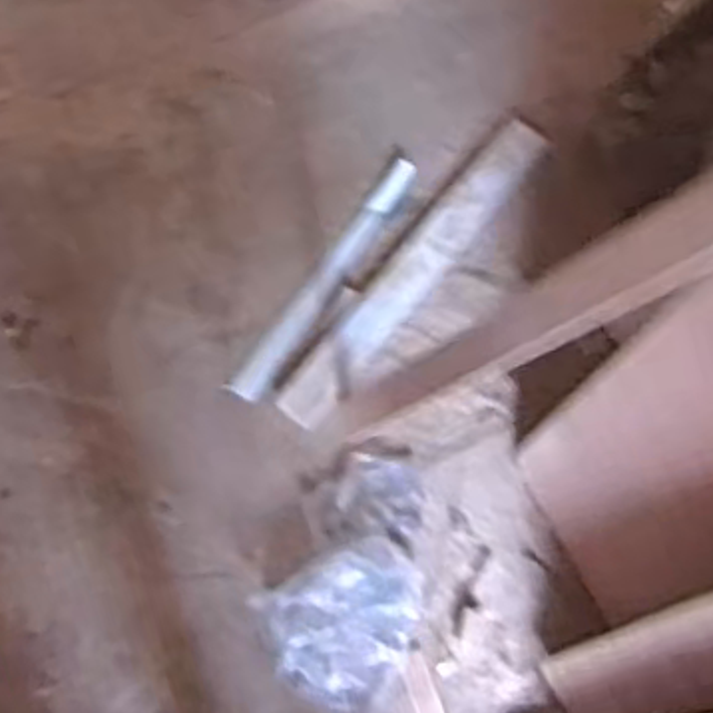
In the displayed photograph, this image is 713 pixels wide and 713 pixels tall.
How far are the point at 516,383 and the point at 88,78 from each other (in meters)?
0.810

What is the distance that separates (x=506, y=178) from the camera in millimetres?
1805

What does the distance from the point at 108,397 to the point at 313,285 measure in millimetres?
344

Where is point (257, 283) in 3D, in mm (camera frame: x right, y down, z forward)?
(-147, -107, 1706)

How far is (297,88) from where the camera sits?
72.24 inches

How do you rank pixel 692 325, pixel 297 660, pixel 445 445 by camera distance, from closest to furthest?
pixel 692 325
pixel 297 660
pixel 445 445

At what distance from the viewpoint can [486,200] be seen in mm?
1798

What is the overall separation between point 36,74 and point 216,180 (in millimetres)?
331

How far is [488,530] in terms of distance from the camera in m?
1.603

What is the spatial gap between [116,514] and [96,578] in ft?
0.298

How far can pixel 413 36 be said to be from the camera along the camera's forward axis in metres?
1.888

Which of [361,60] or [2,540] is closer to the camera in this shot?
[2,540]

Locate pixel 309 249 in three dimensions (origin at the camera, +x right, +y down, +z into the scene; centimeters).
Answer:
(-7.2, -16.0, 174.4)

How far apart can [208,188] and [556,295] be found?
1.778 ft

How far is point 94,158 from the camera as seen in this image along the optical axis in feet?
5.709

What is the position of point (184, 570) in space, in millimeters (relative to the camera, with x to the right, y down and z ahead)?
(-229, 284, 1513)

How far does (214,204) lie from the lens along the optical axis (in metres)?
1.742

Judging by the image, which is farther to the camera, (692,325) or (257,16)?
(257,16)

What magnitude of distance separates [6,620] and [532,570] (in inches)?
27.88

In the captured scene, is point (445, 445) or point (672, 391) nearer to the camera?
point (672, 391)

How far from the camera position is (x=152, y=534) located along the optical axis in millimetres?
1531

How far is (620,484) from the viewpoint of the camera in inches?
57.15

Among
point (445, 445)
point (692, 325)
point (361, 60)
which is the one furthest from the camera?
point (361, 60)
